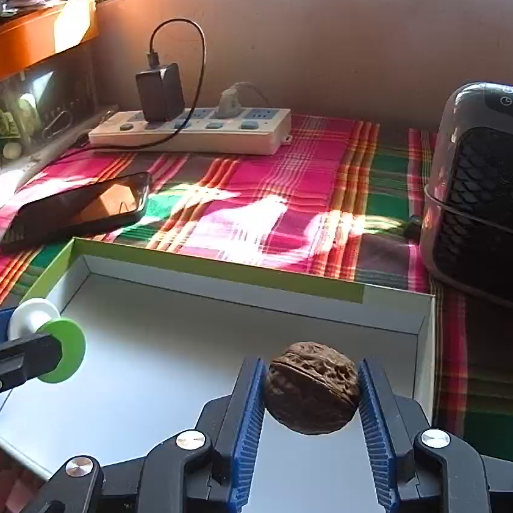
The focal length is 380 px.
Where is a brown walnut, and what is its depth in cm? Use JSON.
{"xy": [312, 391], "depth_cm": 10.2}
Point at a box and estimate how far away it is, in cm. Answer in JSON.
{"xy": [169, 326], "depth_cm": 21.7}
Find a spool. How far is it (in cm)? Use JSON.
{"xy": [37, 315], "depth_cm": 14.5}
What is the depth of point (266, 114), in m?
0.39
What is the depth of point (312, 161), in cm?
36.2
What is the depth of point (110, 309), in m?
0.23
